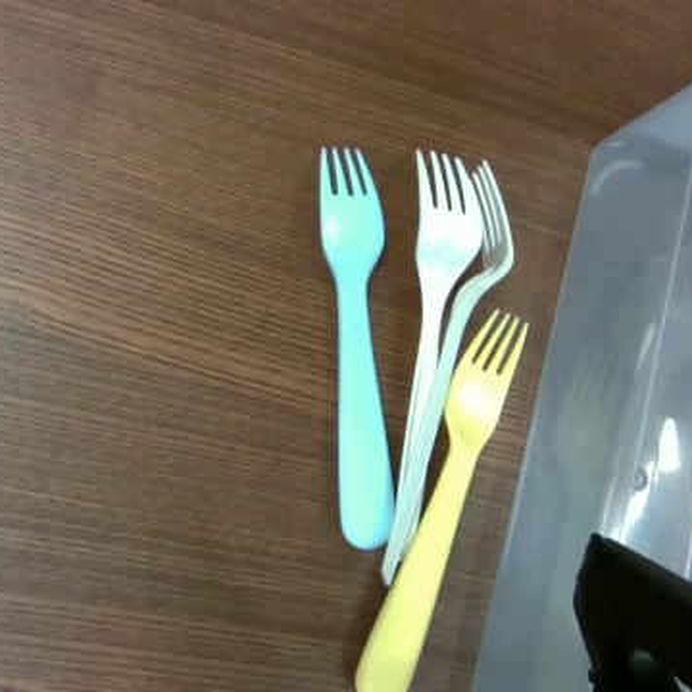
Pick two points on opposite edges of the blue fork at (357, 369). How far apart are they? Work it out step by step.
Real size ≈ 15.8 cm
Edge pixels: (349, 149), (364, 549)
Size in pixels = √((364 - 349)² + (549 - 149)²) = 400 px
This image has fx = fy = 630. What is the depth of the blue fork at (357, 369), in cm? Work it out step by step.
Distance from the camera = focal length × real size / size in pixels = 630 × 15.8 / 400 = 24.9 cm
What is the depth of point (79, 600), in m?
0.220
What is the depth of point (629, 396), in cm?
27.7
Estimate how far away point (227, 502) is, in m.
0.234
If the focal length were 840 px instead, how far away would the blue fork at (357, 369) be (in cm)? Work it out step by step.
Distance from the camera = focal length × real size / size in pixels = 840 × 15.8 / 400 = 33.2 cm
